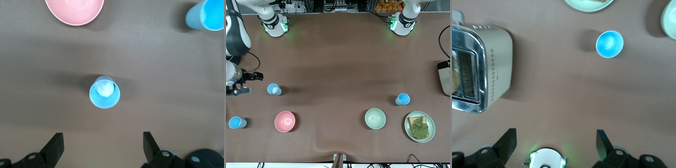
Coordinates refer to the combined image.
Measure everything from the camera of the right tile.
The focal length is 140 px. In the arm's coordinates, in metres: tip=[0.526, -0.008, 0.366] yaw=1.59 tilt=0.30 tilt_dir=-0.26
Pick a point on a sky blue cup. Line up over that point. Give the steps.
Sky blue cup: at (609, 43)
Going straight down, the gripper lands at: (570, 65)
Offset right in the picture ≈ 0.134 m
Offset up in the picture ≈ 0.078 m
Picture right, in the arm's axes = (cos(yaw), sin(yaw)) = (cos(1.59), sin(1.59)) = (-0.019, 1.000)
Picture up, in the arm's axes = (-sin(yaw), cos(yaw)) = (-1.000, -0.019)
Move = offset right × picture right + offset up × picture up = 0.134 × (-0.019, 1.000) + 0.078 × (-1.000, -0.019) = (-0.081, 0.133) m
Target = tip + move = (0.526, -0.008) + (-0.081, 0.133) = (0.445, 0.125) m
Distance to move = √((-0.081)² + 0.133²) = 0.156 m
Lined up before the move (within 0.02 m)? 0.156 ≥ 0.02, so no
